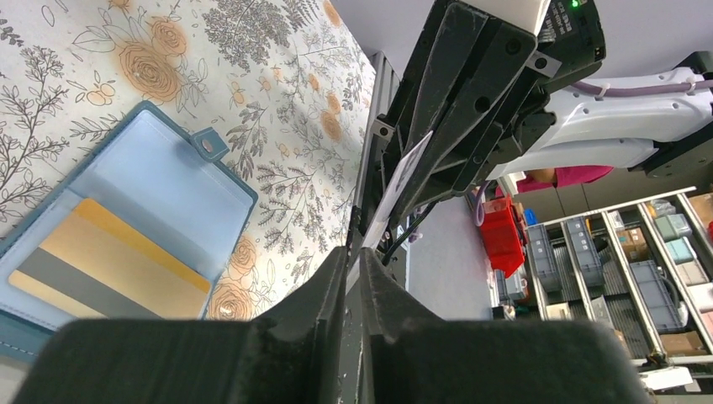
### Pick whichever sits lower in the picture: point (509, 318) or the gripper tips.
In the picture, point (509, 318) appears lower than the gripper tips.

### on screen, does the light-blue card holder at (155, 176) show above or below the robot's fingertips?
The light-blue card holder at (155, 176) appears above the robot's fingertips in the picture.

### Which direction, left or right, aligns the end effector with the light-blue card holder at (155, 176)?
Pretty sure it's left.

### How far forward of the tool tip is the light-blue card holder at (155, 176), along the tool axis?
About 70 millimetres.

